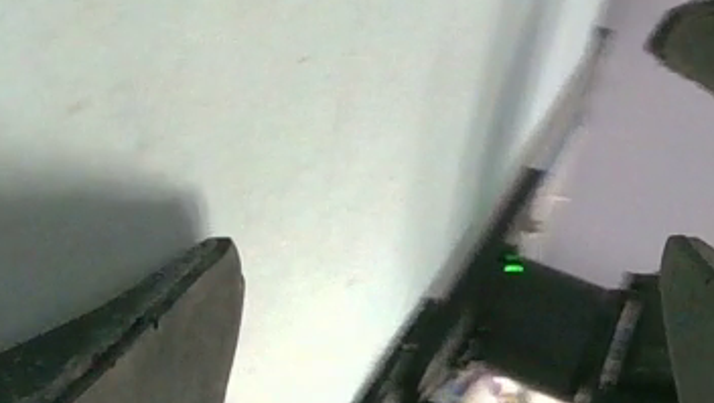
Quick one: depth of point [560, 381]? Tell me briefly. The estimated depth of point [560, 381] from the camera is 41.4 cm.
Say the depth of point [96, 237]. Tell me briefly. Point [96, 237] sits 12.2 cm from the camera.
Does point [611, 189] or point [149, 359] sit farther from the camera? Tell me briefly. Between point [149, 359] and point [611, 189], the one that lies farther from the camera is point [611, 189].
